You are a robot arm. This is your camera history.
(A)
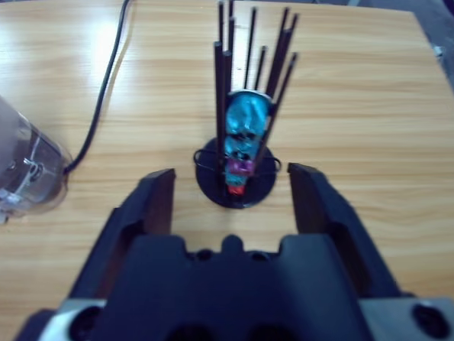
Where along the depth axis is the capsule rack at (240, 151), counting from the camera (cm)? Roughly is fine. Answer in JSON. {"result_cm": 18}
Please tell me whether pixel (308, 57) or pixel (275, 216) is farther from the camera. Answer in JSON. {"result": "pixel (308, 57)"}
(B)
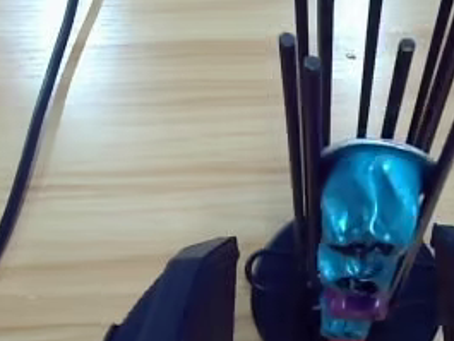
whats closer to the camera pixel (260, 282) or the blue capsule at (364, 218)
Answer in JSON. {"result": "blue capsule at (364, 218)"}
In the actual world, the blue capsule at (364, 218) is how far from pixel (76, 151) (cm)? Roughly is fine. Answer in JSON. {"result_cm": 27}
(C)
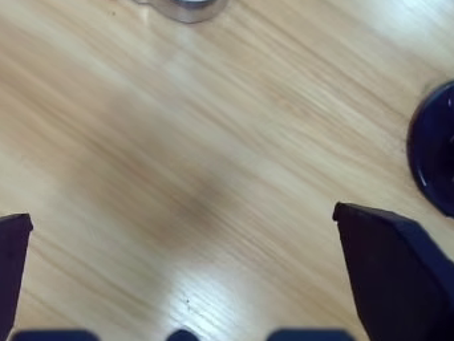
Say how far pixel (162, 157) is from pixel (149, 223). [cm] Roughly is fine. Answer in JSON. {"result_cm": 5}
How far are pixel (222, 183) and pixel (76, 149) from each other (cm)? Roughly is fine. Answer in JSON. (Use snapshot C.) {"result_cm": 11}
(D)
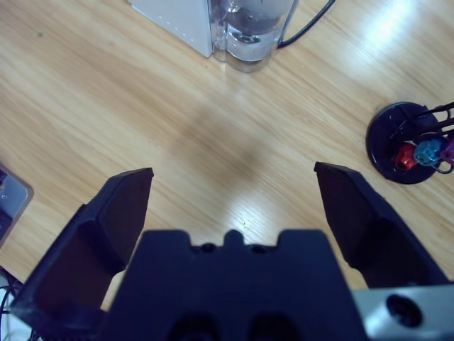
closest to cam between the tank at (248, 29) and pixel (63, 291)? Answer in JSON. {"result": "pixel (63, 291)"}
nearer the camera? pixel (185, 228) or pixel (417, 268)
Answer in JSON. {"result": "pixel (417, 268)"}
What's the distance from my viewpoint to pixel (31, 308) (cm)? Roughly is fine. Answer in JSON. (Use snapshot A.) {"result_cm": 23}
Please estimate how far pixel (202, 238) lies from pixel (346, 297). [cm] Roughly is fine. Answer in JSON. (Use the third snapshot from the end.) {"result_cm": 15}
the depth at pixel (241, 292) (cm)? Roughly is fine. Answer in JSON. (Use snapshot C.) {"result_cm": 27}
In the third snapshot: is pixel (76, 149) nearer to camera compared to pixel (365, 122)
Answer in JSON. {"result": true}
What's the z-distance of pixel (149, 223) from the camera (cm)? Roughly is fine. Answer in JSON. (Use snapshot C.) {"result_cm": 27}
